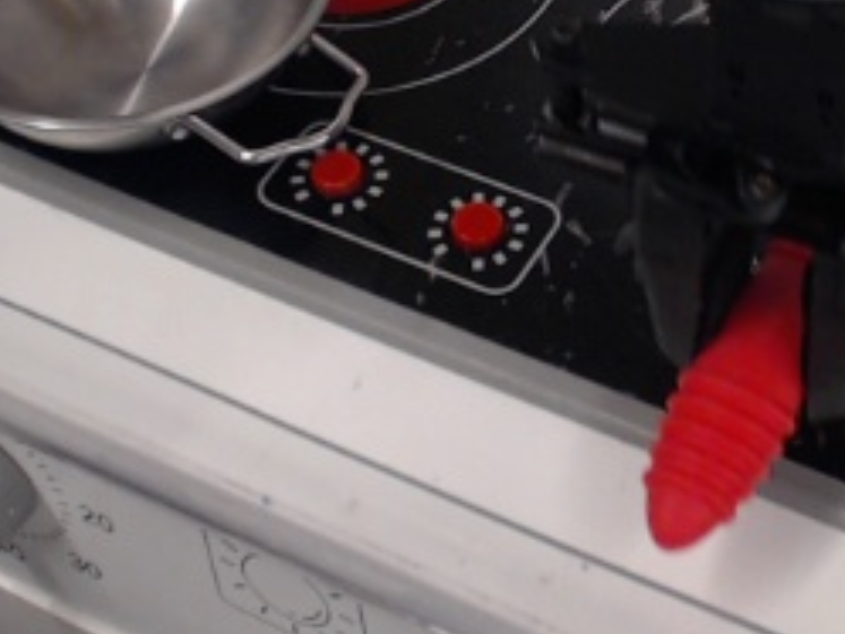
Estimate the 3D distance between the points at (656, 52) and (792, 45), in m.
0.041
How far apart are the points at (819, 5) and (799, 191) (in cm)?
6.1
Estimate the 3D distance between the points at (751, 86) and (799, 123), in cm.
1.0
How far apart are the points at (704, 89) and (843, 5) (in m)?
0.051
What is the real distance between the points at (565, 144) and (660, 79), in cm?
3.1
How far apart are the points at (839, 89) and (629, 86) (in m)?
0.044
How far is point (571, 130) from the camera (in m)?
0.390
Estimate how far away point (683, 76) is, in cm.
37.1
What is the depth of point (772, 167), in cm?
35.9
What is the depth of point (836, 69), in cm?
34.0
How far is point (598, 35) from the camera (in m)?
0.379
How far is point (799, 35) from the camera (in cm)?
33.9
